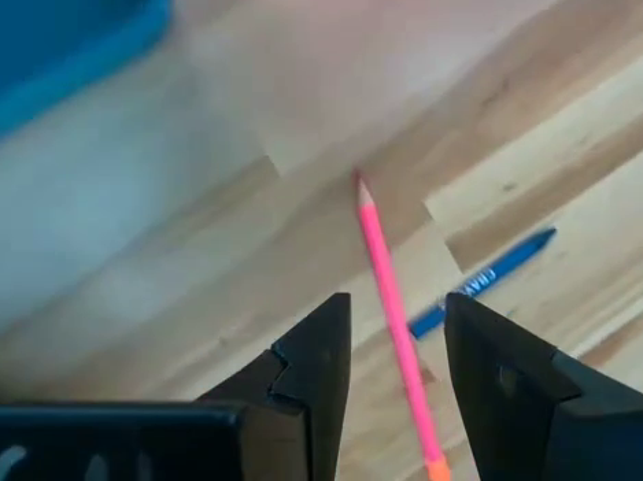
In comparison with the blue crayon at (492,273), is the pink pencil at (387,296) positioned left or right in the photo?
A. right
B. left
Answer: B.
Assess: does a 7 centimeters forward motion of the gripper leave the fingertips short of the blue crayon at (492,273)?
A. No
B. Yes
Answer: B.
